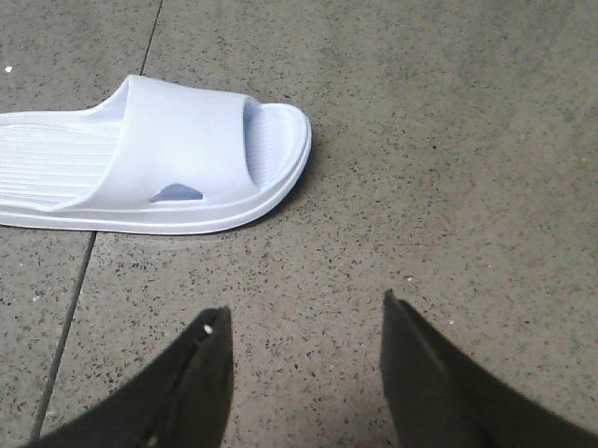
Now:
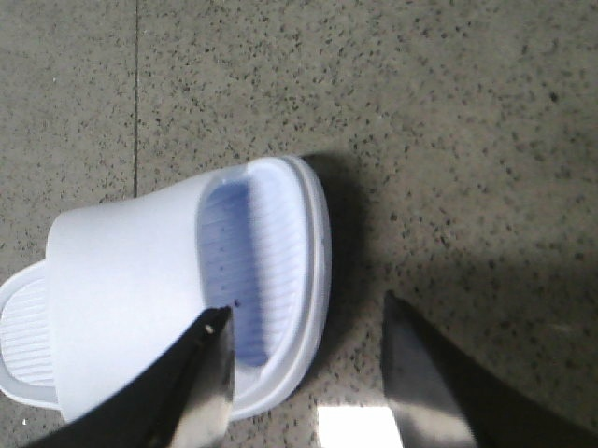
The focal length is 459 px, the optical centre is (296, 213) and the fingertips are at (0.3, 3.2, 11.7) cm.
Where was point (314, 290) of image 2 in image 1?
[292, 175]
